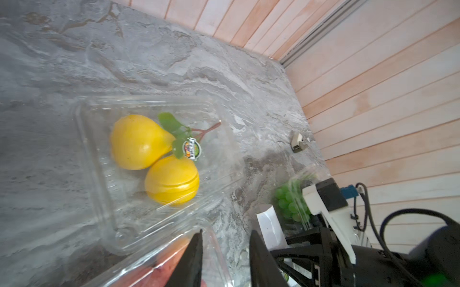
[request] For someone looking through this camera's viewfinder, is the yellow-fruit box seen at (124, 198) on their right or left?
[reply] left
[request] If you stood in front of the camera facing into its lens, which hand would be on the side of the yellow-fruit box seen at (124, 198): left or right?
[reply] right
